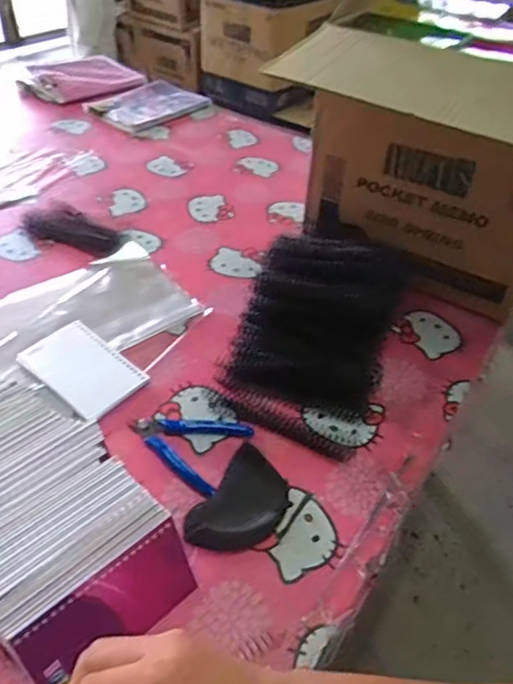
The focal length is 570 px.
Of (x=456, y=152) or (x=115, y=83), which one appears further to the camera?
(x=115, y=83)

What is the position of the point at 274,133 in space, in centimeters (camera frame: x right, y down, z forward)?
(3.4, -40.3, 109.3)

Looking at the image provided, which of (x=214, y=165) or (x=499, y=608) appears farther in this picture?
(x=499, y=608)

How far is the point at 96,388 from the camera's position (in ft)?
1.98

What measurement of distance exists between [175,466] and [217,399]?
0.298ft

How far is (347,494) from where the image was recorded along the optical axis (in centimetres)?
53.7

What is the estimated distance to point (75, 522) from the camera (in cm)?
42.5

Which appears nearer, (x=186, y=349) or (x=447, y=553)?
(x=186, y=349)

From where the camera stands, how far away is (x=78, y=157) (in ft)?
3.28

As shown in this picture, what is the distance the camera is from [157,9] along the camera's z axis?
2.09m

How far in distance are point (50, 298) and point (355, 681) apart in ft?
1.83

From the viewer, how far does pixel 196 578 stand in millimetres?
474

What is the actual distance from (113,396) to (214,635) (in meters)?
0.26

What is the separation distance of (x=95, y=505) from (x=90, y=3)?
227.7cm

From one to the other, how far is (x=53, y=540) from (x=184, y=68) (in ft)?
7.05

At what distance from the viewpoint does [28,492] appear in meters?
0.44

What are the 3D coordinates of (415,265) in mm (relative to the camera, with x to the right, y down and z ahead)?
(203, -98, 730)

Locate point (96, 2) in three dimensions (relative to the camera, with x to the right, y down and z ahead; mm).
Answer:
(-616, -1308, 2158)

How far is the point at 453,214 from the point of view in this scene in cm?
66.4

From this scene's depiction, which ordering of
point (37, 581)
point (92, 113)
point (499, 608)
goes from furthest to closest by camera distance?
point (499, 608)
point (92, 113)
point (37, 581)

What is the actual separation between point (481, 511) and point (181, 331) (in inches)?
45.85

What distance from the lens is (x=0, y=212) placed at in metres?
0.85

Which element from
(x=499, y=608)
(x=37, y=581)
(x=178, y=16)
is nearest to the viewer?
(x=37, y=581)
